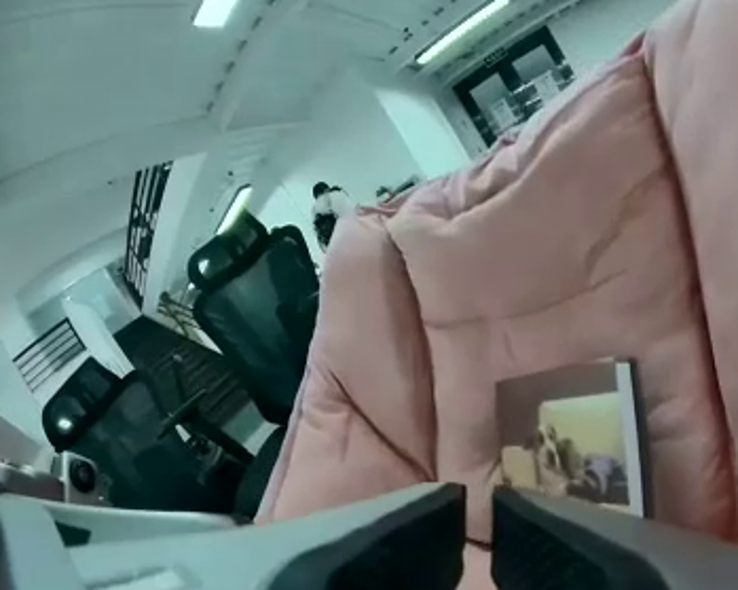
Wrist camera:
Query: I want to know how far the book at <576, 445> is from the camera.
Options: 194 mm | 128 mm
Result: 194 mm
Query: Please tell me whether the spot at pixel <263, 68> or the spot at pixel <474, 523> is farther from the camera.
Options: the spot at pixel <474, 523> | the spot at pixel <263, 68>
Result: the spot at pixel <263, 68>
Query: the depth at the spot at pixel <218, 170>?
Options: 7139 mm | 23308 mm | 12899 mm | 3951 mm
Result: 3951 mm
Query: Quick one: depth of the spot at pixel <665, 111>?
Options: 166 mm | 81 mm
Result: 166 mm
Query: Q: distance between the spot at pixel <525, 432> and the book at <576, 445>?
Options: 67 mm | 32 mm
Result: 67 mm
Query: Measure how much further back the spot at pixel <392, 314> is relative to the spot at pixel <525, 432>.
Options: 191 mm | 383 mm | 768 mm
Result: 191 mm
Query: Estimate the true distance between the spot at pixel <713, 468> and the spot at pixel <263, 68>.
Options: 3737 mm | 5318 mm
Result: 3737 mm
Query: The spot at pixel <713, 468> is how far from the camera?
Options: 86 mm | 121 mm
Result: 121 mm
